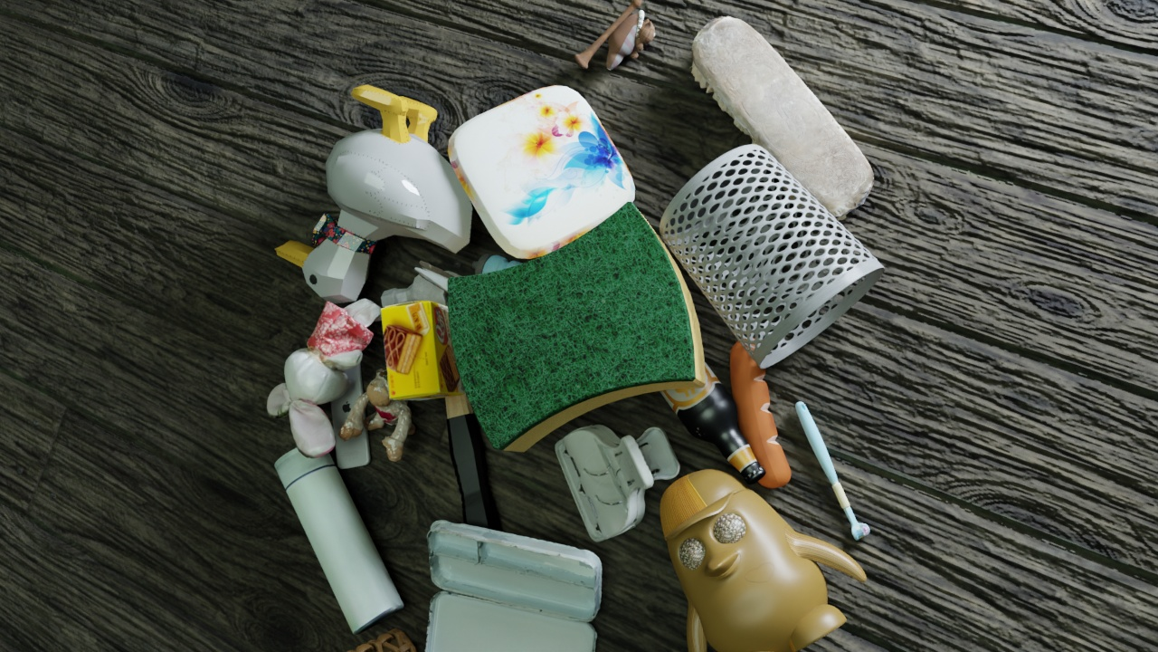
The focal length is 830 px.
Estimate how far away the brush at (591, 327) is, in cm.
88.2
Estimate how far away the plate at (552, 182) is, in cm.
96.4
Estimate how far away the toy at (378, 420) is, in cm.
99.3
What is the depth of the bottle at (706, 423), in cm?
89.1
